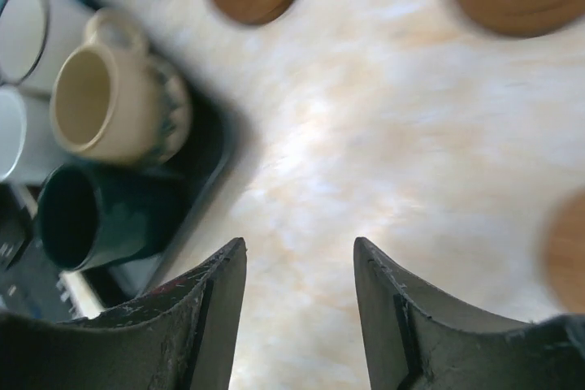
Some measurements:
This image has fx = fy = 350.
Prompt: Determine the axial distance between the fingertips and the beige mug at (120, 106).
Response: 138 mm

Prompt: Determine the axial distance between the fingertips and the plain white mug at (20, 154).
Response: 150 mm

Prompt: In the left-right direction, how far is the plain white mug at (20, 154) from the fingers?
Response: left by 254 mm

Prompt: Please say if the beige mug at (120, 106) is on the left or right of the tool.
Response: left

